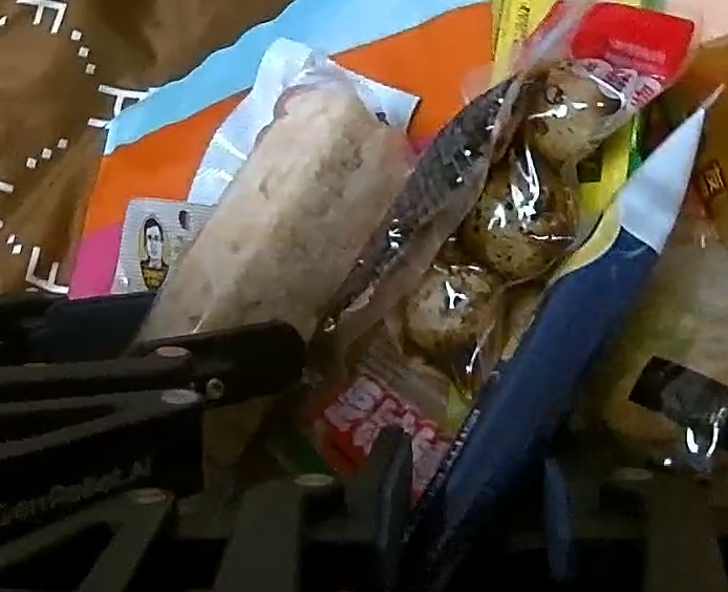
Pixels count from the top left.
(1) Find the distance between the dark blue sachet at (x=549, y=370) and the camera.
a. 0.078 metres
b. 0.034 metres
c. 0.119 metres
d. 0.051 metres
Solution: c. 0.119 metres
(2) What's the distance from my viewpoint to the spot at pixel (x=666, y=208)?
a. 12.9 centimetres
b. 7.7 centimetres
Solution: a. 12.9 centimetres
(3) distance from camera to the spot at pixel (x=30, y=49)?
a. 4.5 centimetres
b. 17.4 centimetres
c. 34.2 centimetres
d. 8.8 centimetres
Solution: c. 34.2 centimetres
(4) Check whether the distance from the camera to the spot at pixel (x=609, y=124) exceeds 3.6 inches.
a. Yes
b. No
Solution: a. Yes
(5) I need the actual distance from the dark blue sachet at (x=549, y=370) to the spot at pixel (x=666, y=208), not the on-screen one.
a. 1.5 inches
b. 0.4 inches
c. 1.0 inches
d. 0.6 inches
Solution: a. 1.5 inches
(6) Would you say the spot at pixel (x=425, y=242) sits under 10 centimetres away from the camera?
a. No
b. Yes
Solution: a. No
